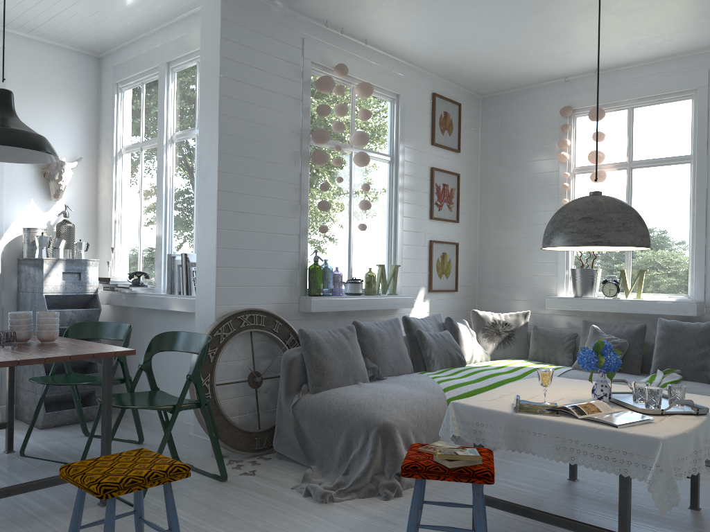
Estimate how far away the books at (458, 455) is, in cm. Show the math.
Edges: (435, 454), (479, 454)
Actual size ≈ 20.4 cm
Apparent size = 479 − 435 = 44 px
Focal length ≈ 610 px
Distance from the camera = focal length × actual size ÷ apparent size = 610 × 20.4 ÷ 44 = 282.8 cm
